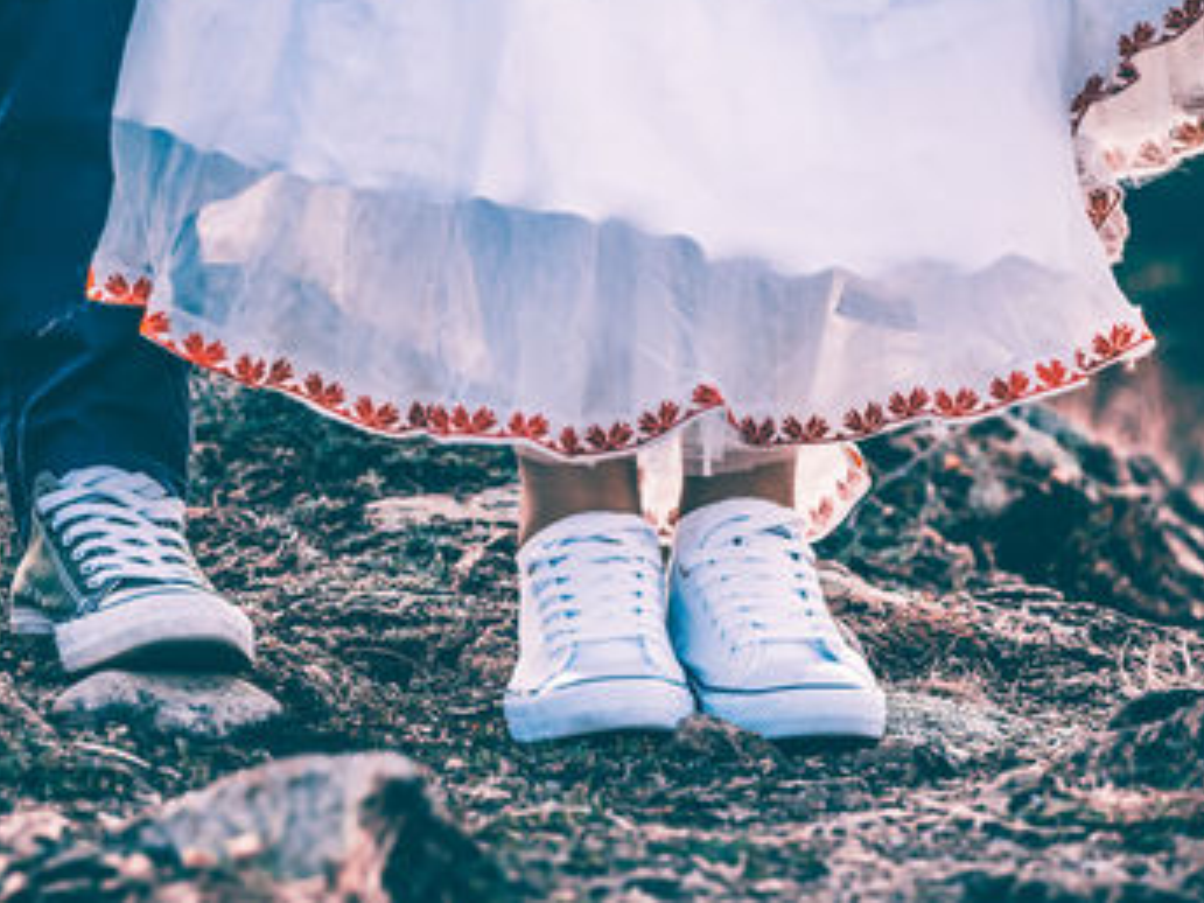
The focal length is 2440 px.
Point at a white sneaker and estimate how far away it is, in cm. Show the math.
Location: (764, 628)
Endpoints: (694, 512), (831, 736)
Apparent size = √((831 - 694)² + (736 - 512)²) = 263 px
Real size ≈ 14.4 cm
Distance = focal length × real size / apparent size = 2440 × 14.4 / 263 = 133.6 cm
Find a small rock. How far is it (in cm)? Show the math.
Location: (330, 831)
Endpoints: (145, 824), (495, 869)
Apparent size = √((495 - 145)² + (869 - 824)²) = 353 px
Real size ≈ 15.6 cm
Distance = focal length × real size / apparent size = 2440 × 15.6 / 353 = 107.8 cm
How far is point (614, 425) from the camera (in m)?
1.31
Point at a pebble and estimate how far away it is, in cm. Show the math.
Location: (169, 705)
Endpoints: (54, 701), (281, 708)
Apparent size = √((281 - 54)² + (708 - 701)²) = 227 px
Real size ≈ 12.3 cm
Distance = focal length × real size / apparent size = 2440 × 12.3 / 227 = 132.2 cm
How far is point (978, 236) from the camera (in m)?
1.31
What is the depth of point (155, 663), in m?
1.33
